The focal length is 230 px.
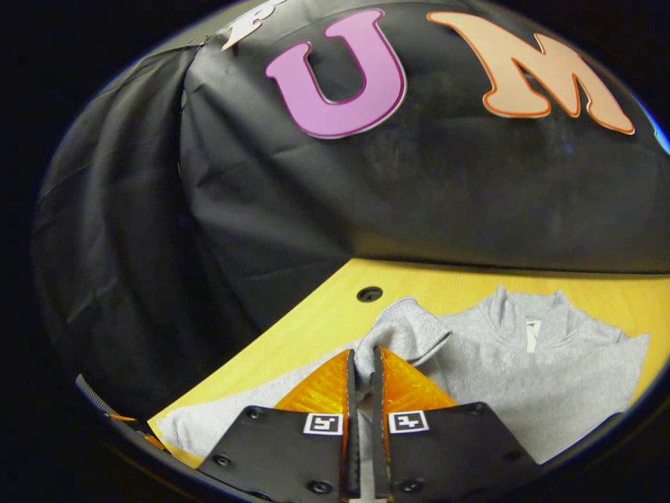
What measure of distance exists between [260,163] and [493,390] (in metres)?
0.584

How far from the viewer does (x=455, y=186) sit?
12.12 inches

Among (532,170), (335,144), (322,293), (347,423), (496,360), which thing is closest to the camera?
(347,423)

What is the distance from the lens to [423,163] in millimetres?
318

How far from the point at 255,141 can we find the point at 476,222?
1.528 ft

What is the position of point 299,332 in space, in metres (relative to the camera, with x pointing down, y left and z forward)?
(0.161, 0.067, 0.372)

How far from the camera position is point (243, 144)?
0.407 meters

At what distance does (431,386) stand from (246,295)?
0.677 m

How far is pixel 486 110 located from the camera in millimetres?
208

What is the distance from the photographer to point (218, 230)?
22.24 inches

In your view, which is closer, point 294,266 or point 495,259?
point 495,259

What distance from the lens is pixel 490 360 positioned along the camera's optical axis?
0.190 m

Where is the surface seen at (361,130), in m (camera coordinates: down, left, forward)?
(-0.237, -0.038, 0.332)

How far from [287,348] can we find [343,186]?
0.354m

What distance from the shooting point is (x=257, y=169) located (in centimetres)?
44.5

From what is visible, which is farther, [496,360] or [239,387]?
[239,387]

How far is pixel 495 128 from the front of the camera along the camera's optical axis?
0.716 ft

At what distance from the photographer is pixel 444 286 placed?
36.6 centimetres

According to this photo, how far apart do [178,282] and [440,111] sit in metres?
0.823

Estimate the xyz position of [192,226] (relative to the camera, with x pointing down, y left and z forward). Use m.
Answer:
(-0.092, 0.449, 0.592)

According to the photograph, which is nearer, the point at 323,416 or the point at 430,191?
the point at 323,416

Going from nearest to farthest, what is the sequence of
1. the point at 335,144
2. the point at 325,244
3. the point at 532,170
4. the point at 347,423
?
the point at 347,423 → the point at 532,170 → the point at 335,144 → the point at 325,244

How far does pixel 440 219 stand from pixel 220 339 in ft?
2.725
